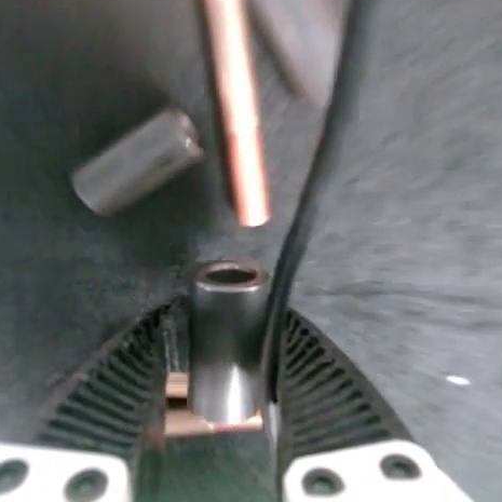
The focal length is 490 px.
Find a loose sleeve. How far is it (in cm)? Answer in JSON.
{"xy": [136, 162], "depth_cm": 15.6}
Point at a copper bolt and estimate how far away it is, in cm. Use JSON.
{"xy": [233, 113], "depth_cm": 15.5}
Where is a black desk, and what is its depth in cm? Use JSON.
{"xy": [455, 255], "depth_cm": 16.2}
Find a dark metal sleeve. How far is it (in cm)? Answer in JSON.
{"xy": [226, 352], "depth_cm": 11.4}
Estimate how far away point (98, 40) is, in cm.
15.6
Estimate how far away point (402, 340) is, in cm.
17.3
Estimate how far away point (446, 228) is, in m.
0.160
